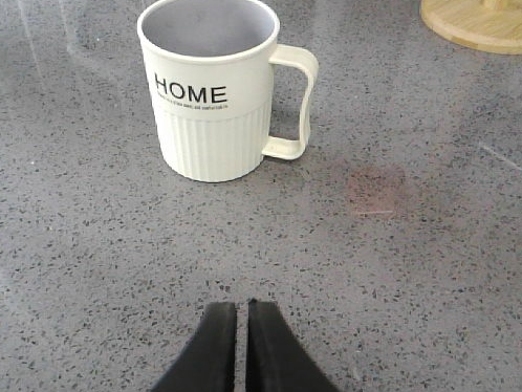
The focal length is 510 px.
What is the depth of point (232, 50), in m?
0.36
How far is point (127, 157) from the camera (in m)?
0.36
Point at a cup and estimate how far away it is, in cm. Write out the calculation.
Position in the image: (212, 80)
Opposite edges: (151, 97), (317, 64)
Size in the image = √((317 − 151)² + (97 − 64)²) = 169 px
Physical size ≈ 10.2 cm
Distance from the camera = focal length × physical size ÷ size in the image = 510 × 10.2 ÷ 169 = 30.8 cm
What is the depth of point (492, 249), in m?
0.31
